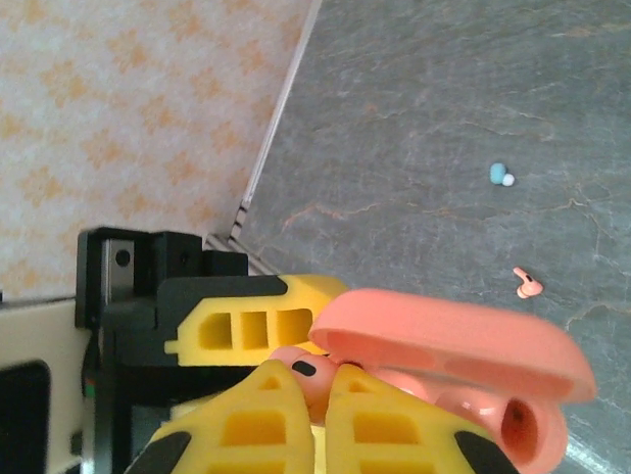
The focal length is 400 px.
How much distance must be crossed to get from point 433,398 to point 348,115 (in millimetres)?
503

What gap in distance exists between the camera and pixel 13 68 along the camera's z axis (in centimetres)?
48.2

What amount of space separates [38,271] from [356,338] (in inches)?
25.70

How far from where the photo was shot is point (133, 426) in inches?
4.96

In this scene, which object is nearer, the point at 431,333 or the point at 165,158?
the point at 431,333

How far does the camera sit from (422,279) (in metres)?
0.458

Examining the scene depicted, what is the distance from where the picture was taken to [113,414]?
0.403ft

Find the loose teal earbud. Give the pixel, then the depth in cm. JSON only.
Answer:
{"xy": [498, 175], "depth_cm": 39.9}

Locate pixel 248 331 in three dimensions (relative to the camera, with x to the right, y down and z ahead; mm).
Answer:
(-20, 28, 118)

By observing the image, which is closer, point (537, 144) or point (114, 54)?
point (537, 144)

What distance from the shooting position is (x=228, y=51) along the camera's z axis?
642 millimetres

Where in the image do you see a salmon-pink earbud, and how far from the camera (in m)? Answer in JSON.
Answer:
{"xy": [311, 375], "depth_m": 0.086}

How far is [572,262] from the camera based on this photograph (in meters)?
0.359

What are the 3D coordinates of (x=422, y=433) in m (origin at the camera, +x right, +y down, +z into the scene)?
(0.018, 0.033, 0.066)

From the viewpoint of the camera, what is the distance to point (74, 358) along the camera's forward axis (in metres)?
0.136

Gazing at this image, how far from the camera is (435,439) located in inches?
2.42

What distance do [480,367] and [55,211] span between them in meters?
0.642

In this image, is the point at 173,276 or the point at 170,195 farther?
the point at 170,195

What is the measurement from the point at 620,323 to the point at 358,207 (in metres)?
0.303
